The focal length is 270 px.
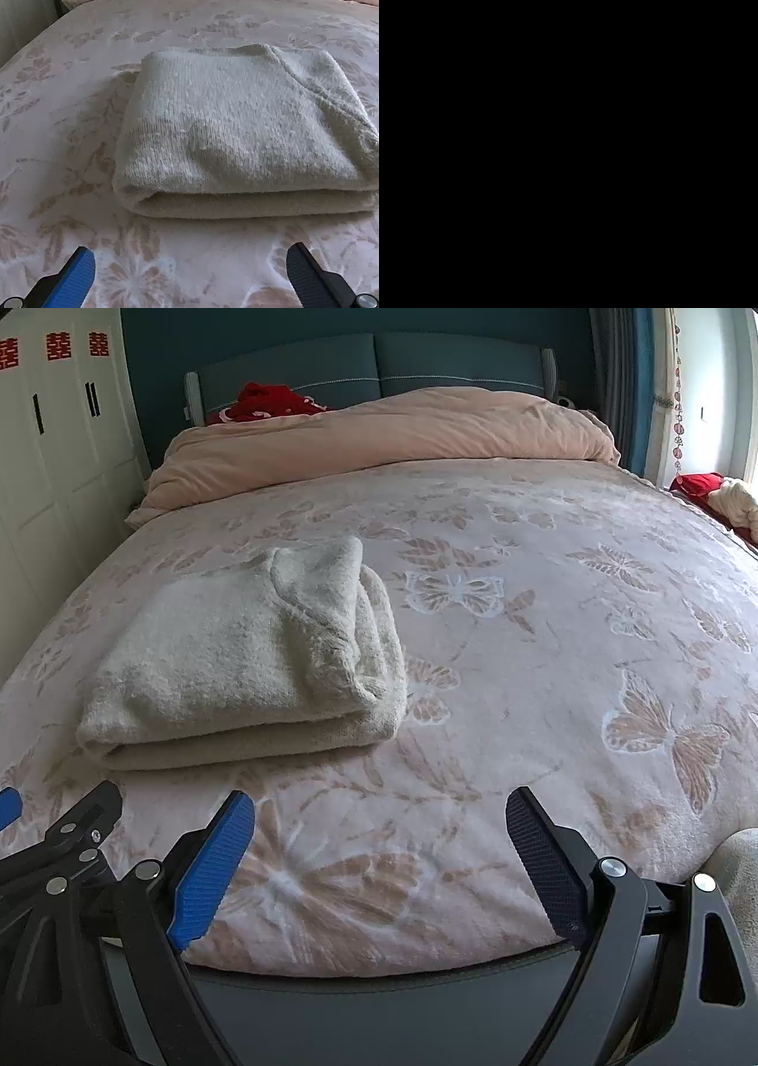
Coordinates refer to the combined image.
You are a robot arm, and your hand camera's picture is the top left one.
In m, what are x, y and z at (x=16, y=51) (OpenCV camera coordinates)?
(-0.959, -0.591, 1.223)

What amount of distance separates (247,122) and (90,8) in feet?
2.697

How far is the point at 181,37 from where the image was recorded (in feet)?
1.675

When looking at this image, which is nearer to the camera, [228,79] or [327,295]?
[327,295]

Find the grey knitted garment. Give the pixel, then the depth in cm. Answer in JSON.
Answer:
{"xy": [244, 132], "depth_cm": 20.3}

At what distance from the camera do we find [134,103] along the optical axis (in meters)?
0.234

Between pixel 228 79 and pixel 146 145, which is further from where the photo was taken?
pixel 228 79

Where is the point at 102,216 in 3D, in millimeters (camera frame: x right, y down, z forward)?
(-75, 53, 223)

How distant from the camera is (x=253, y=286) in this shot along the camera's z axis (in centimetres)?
17.7

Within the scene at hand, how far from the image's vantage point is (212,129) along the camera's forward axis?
0.203 metres

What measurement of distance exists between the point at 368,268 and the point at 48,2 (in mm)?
2003

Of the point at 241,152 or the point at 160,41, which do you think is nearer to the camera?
the point at 241,152

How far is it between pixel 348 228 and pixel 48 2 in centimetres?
197.1

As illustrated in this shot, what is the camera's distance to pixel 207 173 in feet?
0.627

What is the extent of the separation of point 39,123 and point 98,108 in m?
0.085

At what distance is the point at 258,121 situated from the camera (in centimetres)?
21.1

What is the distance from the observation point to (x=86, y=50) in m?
0.491

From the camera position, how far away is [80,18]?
2.264ft
